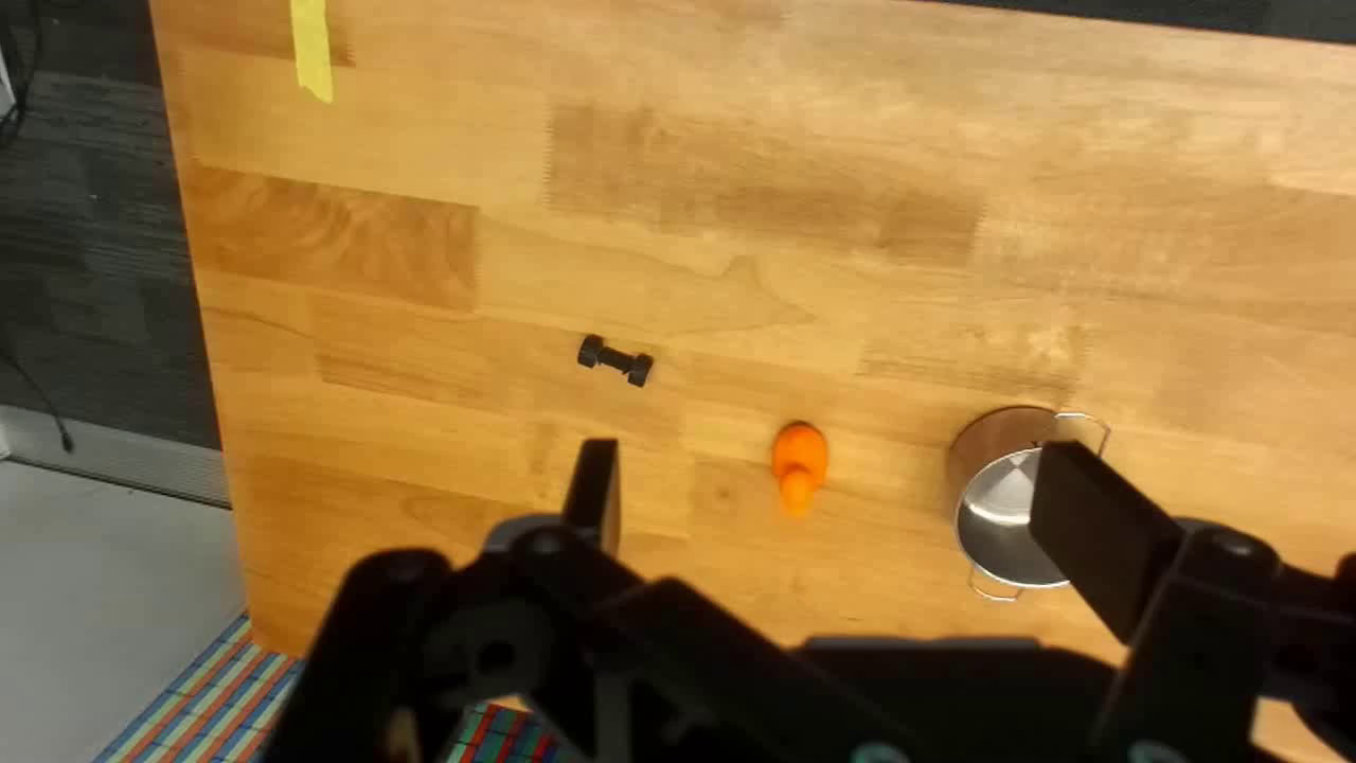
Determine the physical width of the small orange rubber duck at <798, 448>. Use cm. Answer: About 3.5 cm across.
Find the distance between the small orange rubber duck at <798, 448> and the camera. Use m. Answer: I'd estimate 0.519 m.
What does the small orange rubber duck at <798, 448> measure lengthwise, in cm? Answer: It measures roughly 6.4 cm.
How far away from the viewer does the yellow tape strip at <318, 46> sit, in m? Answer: Looks like 0.501 m.
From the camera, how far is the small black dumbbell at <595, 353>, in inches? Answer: Its depth is about 21.0 in.
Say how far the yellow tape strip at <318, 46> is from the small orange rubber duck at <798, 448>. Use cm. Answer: Approximately 40.7 cm.
